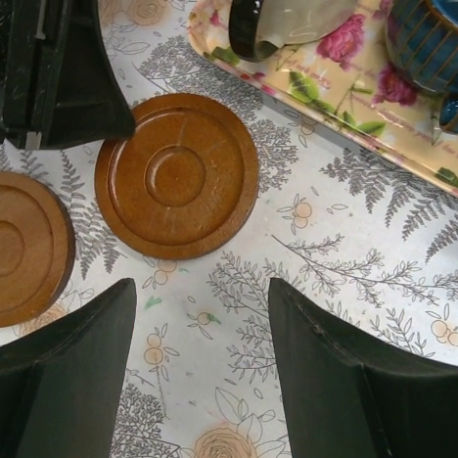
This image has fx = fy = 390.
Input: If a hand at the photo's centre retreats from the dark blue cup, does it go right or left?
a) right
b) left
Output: b
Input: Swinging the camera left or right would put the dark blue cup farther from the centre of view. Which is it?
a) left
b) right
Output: a
